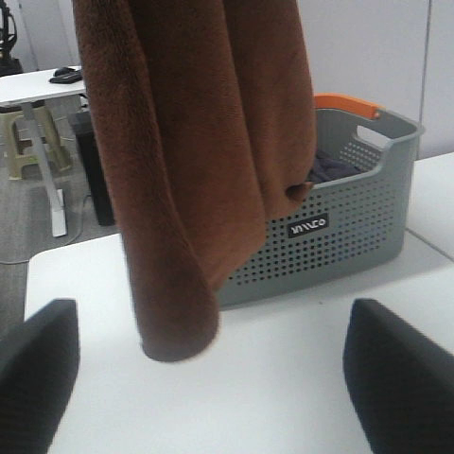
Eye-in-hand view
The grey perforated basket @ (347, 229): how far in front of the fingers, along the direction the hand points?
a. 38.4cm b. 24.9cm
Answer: a
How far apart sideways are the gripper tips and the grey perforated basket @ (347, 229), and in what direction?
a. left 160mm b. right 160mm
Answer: b
